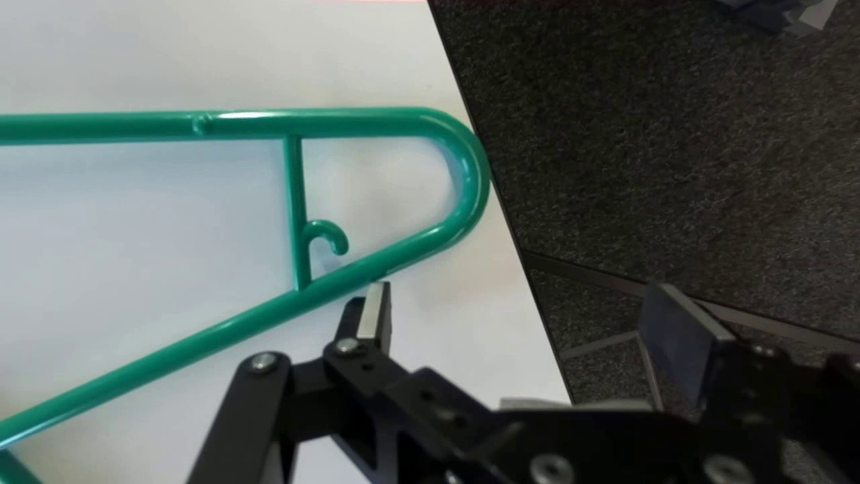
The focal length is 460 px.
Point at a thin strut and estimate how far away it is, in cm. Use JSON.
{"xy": [295, 195], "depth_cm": 14.6}
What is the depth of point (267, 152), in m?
0.148
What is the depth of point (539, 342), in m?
0.162
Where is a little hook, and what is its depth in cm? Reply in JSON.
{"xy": [324, 228], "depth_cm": 14.8}
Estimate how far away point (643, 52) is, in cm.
84.2
